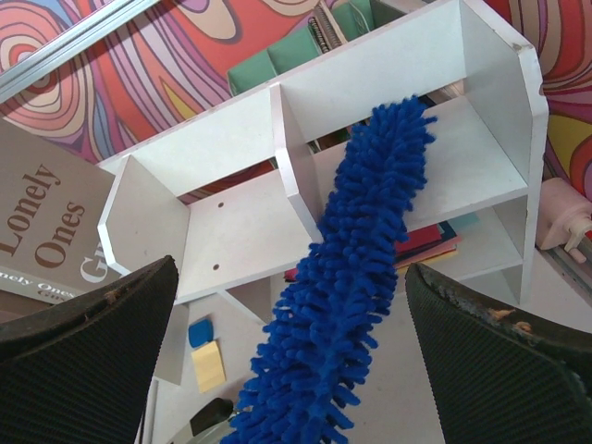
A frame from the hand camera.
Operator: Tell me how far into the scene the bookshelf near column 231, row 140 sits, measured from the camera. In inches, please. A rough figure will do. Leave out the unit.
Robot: 16
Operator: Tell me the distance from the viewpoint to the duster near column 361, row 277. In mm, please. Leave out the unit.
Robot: 274
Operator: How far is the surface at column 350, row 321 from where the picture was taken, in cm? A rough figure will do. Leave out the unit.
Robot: 26
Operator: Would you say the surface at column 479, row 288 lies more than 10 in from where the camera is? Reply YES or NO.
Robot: YES
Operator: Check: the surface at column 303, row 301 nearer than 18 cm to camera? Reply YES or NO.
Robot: NO
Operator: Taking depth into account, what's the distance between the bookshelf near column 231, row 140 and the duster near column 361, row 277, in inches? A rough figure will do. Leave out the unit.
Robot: 9
